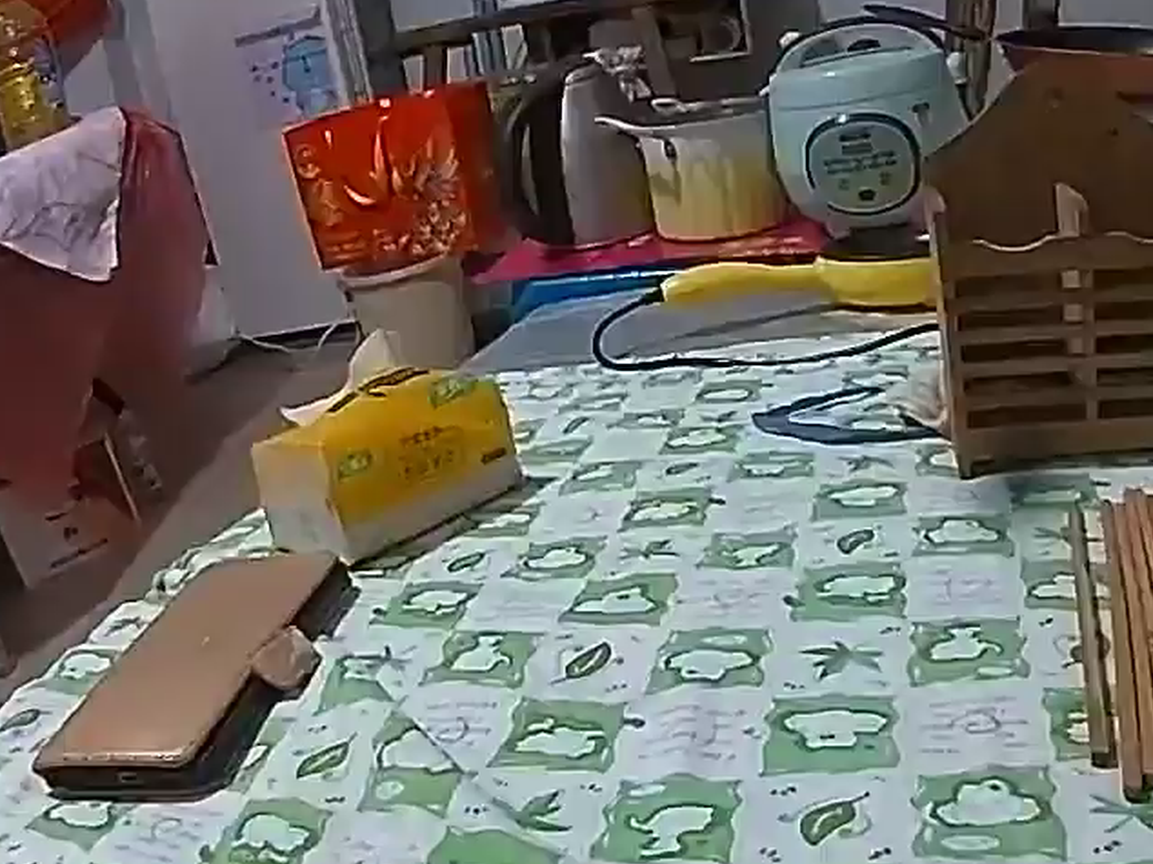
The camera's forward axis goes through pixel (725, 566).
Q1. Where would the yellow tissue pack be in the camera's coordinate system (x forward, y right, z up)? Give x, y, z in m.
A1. [0.542, -0.175, 0.064]

